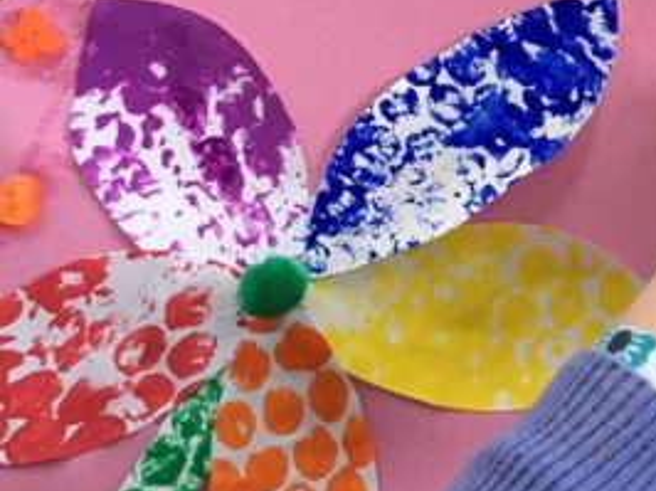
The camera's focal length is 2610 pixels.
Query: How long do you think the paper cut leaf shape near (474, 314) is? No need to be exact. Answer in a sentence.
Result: I'd put the paper cut leaf shape near (474, 314) at 87 mm.
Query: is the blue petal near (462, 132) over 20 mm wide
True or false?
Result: true
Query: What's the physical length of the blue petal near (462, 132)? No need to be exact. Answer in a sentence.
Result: It's about 112 mm long.
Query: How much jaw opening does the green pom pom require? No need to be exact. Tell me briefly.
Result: Around 20 mm across.
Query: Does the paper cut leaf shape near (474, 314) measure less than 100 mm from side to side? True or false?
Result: true
